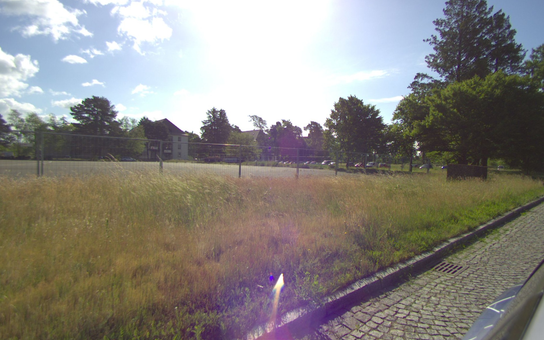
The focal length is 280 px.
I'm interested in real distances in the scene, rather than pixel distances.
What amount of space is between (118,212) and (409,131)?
1410 inches

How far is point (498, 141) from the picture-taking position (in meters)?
28.9

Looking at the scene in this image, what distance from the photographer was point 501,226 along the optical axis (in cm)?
738

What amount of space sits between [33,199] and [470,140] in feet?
116

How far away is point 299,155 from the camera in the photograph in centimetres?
1488

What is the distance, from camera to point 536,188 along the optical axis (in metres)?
15.0

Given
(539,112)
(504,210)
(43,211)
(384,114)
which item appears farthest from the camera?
(384,114)

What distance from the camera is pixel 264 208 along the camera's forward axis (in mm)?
6580

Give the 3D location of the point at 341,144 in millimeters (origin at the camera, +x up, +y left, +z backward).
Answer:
(3754, -10679, -43734)

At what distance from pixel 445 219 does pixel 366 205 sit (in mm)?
2053

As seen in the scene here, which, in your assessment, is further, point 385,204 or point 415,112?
point 415,112

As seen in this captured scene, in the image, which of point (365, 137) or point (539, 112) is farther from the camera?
point (365, 137)

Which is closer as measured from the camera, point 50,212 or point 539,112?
point 50,212

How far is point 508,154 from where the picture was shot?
3005 cm

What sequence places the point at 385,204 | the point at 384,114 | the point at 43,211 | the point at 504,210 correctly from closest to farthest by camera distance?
the point at 43,211 → the point at 385,204 → the point at 504,210 → the point at 384,114

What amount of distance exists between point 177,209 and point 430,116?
33519 mm

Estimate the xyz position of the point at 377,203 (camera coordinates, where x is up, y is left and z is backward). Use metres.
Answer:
(-0.76, -2.48, -6.68)

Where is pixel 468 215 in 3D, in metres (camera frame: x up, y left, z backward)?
(-1.16, -5.21, -7.55)

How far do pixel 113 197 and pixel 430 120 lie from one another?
3426cm

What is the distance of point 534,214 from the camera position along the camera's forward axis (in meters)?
9.23

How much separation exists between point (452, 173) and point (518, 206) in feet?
22.8

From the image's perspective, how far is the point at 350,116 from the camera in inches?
1755

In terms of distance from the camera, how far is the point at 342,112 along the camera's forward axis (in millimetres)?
44964
